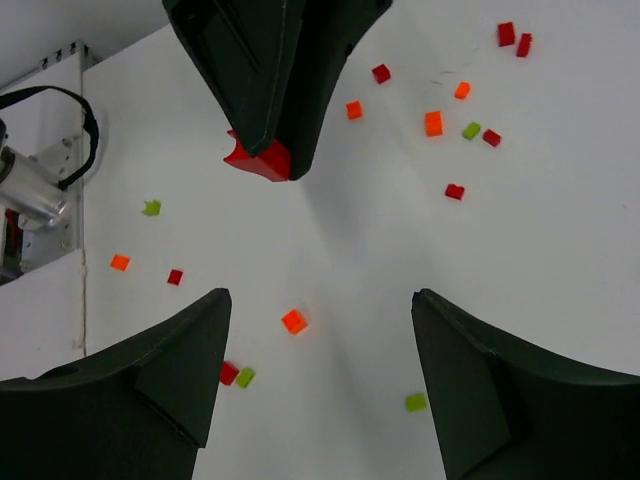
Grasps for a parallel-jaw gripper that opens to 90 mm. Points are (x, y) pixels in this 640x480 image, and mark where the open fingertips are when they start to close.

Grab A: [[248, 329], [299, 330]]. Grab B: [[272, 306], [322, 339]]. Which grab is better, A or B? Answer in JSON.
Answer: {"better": "B", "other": "finger_hits_object"}

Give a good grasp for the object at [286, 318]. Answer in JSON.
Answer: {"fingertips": [[280, 335], [313, 310]]}

